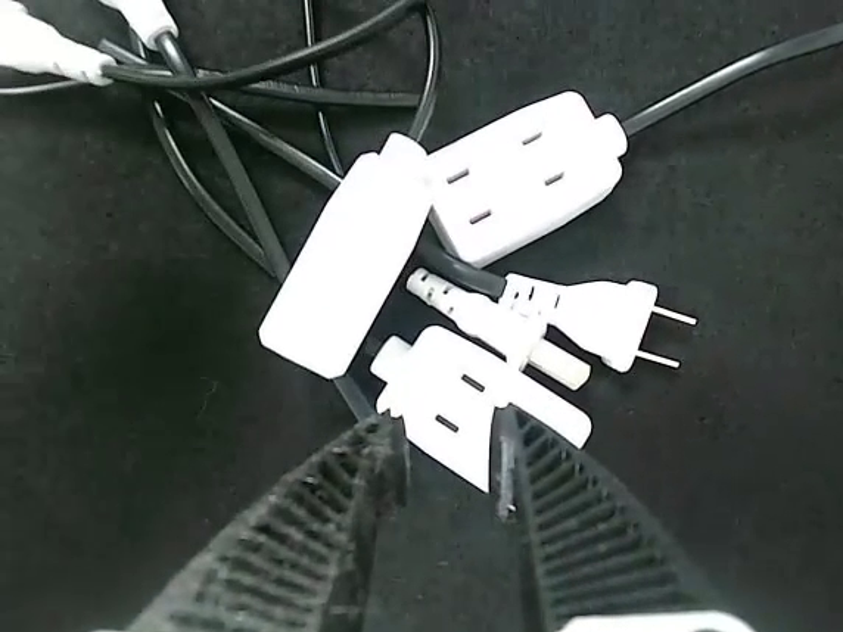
Prompt: How wide do my fingers need to spread to hold the white multi-slot outlet block seen at 523,177?
(1) 9 cm
(2) 3 cm
(3) 15 cm
(4) 5 cm
Response: 2

Prompt: Give me the width of the long white block seen at 345,251, please.
(1) 1 cm
(2) 2 cm
Response: 2

Prompt: Could you tell me how long the long white block seen at 345,251 is in the real world?
(1) 6 cm
(2) 2 cm
(3) 3 cm
Response: 1

Prompt: What is the distance between the camera and the white multi-slot outlet block seen at 523,177?
(1) 7 cm
(2) 11 cm
(3) 4 cm
(4) 17 cm
Response: 4

Prompt: What is the Euclidean distance between the white two-prong plug seen at 591,317 and the white multi-slot outlet block seen at 523,177?
(1) 4 cm
(2) 2 cm
Response: 1

